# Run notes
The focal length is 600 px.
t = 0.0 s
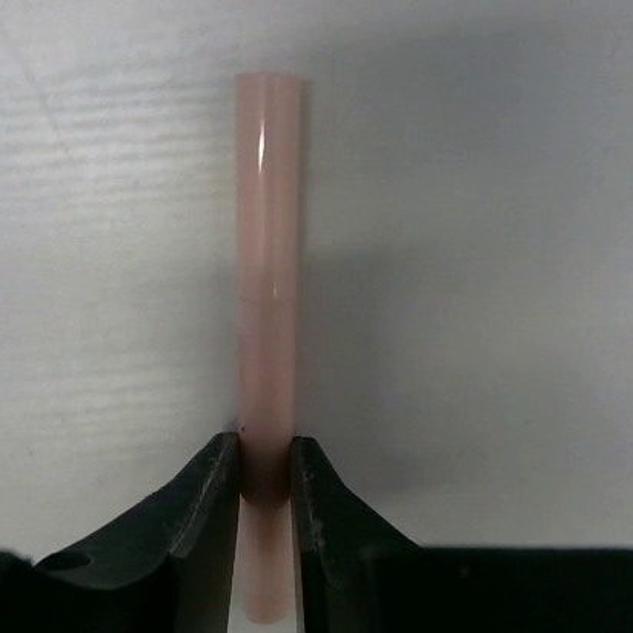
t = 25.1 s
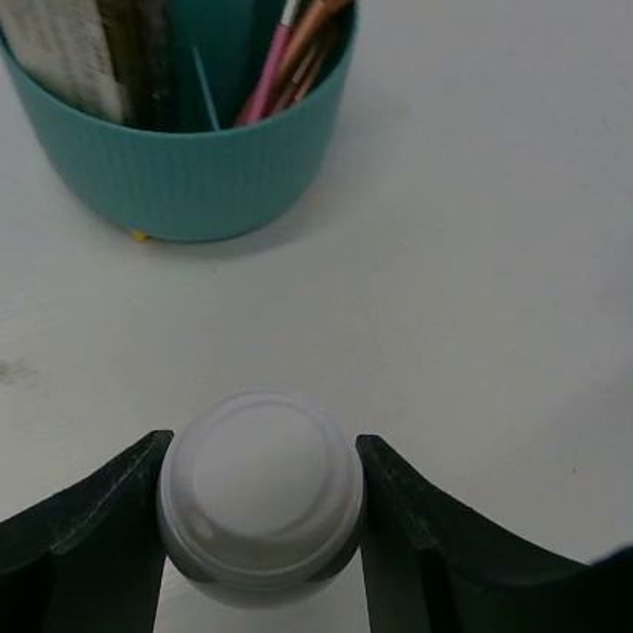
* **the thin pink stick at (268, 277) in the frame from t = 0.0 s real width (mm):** 13
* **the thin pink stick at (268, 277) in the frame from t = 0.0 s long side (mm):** 134
